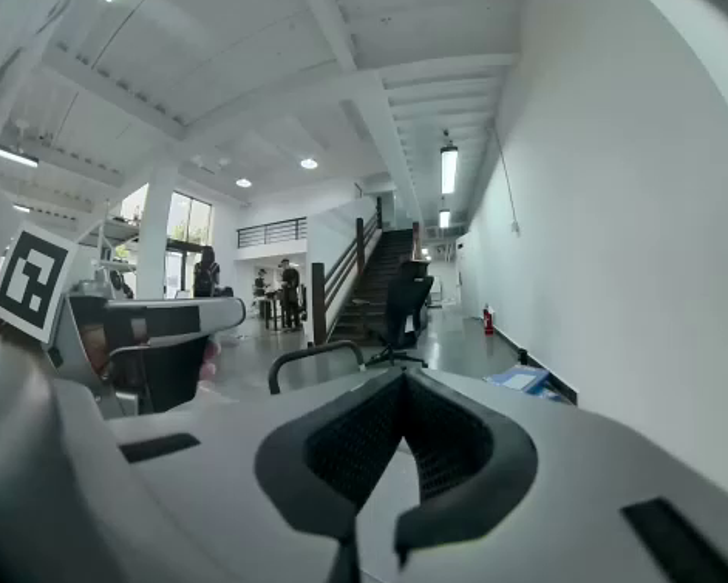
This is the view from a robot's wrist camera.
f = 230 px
Now find how far the surface at (551, 212) is from the surface at (266, 119). (in centimetres) About 245 cm.
Is the surface at (594, 214) less than 200 cm from the camera? Yes.
What's the z-distance of the surface at (527, 339) from the camera? (in centimetres) About 185 cm.
Looking at this photo, what's the depth of the surface at (274, 238)? (in centimetres) About 480 cm.
Who is nearer to the camera, the surface at (489, 147) or the surface at (580, 396)? The surface at (580, 396).
